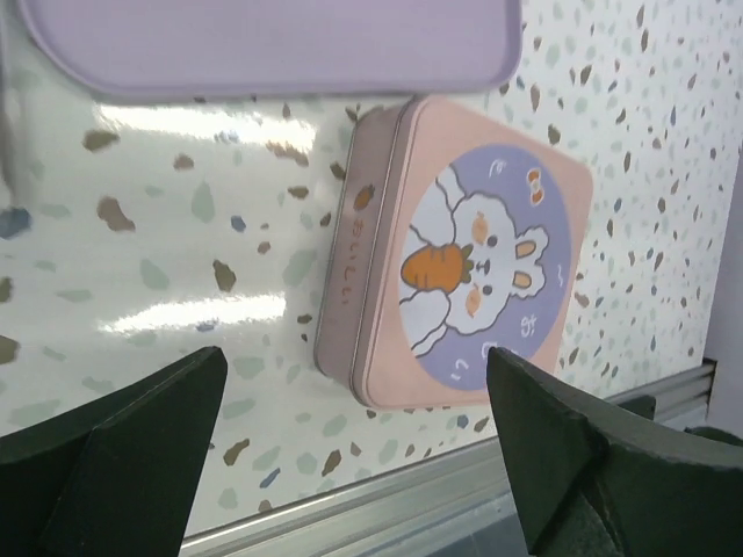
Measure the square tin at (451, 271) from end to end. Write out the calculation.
True size: about 17.8 cm
Opposite edges: (426, 406), (482, 115)
Apparent size = sqrt((482 - 426)^2 + (406 - 115)^2) = 296 px
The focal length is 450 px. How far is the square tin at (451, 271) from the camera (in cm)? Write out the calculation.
Depth = focal length * true size / apparent size = 450 * 17.8 / 296 = 27.1 cm
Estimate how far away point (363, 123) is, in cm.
28.2
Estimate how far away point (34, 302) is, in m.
0.210
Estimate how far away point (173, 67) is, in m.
0.225
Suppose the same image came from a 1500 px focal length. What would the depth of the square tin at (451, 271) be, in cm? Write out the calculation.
Depth = focal length * true size / apparent size = 1500 * 17.8 / 296 = 90.2 cm
